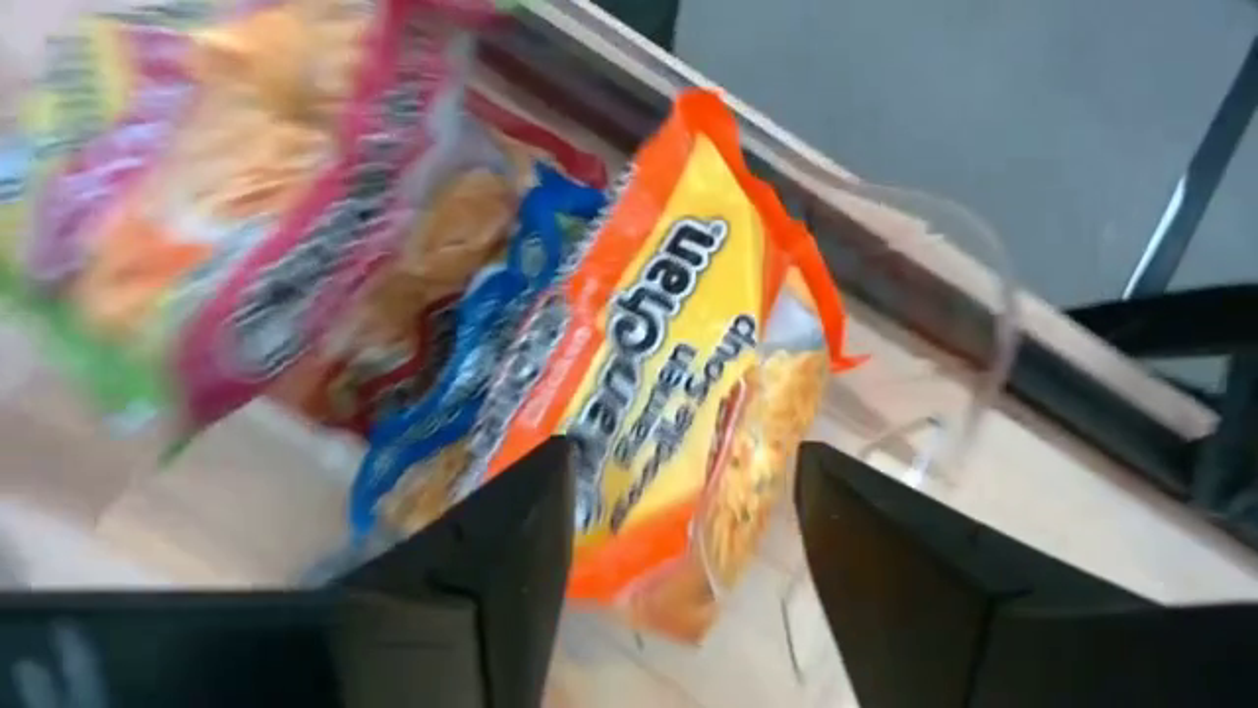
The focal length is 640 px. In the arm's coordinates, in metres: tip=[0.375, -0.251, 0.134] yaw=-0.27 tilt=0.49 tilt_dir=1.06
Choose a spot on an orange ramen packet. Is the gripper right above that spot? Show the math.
Orange ramen packet: pixel (675, 354)
Spot straight below the gripper: (613, 445)
Gap right in the image ~ 0.004 m
Gap up in the image ~ 0.024 m
Image right, in the arm's axes = (cos(yaw), sin(yaw)) = (cos(-0.27), sin(-0.27)) = (0.964, -0.267)
Image up, in the arm's axes = (-sin(yaw), cos(yaw)) = (0.267, 0.964)
Move = gap right * image right + gap up * image up = 0.004 * (0.964, -0.267) + 0.024 * (0.267, 0.964) = (0.010, 0.022) m
Goal = tip + move = (0.375, -0.251) + (0.010, 0.022) = (0.385, -0.229) m
Distance to move = sqrt(0.010**2 + 0.022**2) = 0.024 m
Lined up (within 0.02 m)? 0.024 >= 0.02, so no
